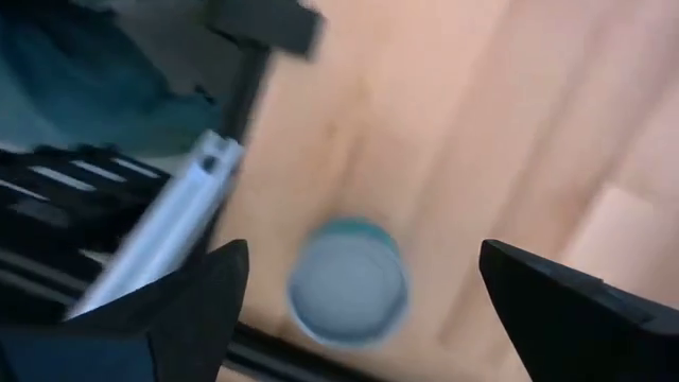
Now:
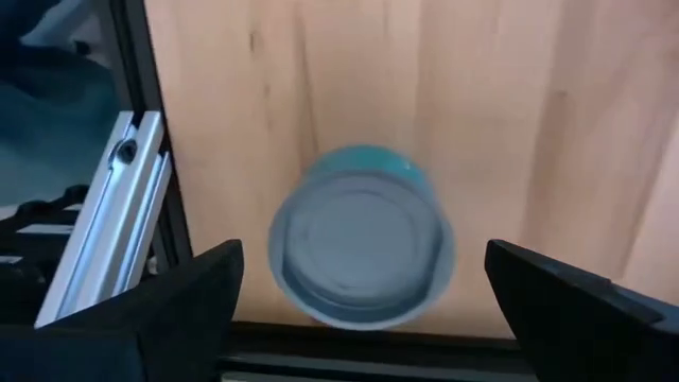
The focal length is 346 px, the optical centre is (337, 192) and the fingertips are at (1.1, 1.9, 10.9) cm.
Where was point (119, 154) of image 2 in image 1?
[203, 163]
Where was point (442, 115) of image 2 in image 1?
[429, 217]
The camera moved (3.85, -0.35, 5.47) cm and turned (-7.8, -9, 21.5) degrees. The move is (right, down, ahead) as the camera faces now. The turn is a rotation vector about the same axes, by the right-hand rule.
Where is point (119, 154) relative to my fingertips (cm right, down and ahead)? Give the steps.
Match in image 1: (203, 163)
Lens distortion: small
Corrected for the turn = (203, 163) rotated by (7.8, 9, -21.5) degrees = (250, 158)
Shift in x = 250 - 119 = 131 px
Pixels from centre = 250 - 337 = -87 px
Depth = (focal length * move right - pixels from centre * move ahead) / shift = (346 * 3.85 - (-87) * 5.47) / 131 = (1332.1 - (-475.89)) / 131 = 1807.99 / 131 = 13.8 cm
Right of the camera = (x - centre x) * depth / focal length = (119 - 337) * 13.8 / 346 = -8.7 cm
Down from the camera = (y - centre y) * depth / focal length = (154 - 192) * 13.8 / 346 = -1.5 cm
Offset = (right, down, depth) - fingertips = (-8.7, -1.5, 13.8) - (1.1, 1.9, 10.9) = (-9.8, -3.4, 2.9) cm
If I closed now, would that point be between the fingertips? no
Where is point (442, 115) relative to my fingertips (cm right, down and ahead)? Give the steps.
Match in image 1: (429, 217)
Lens distortion: small
Corrected for the turn = (429, 217) rotated by (7.8, 9, -21.5) degrees = (484, 123)
Shift in x = 484 - 442 = 42 px
Pixels from centre = 484 - 337 = 147 px
Depth = (focal length * move right - pixels from centre * move ahead) / shift = (346 * 3.85 - 147 * 5.47) / 42 = (1332.1 - 804.09) / 42 = 528.01 / 42 = 12.6 cm
Right of the camera = (x - centre x) * depth / focal length = (442 - 337) * 12.6 / 346 = 3.8 cm
Down from the camera = (y - centre y) * depth / focal length = (115 - 192) * 12.6 / 346 = -2.8 cm
Offset = (right, down, depth) - fingertips = (3.8, -2.8, 12.6) - (1.1, 1.9, 10.9) = (2.7, -4.7, 1.7) cm
If I closed now, would that point be between the fingertips? no
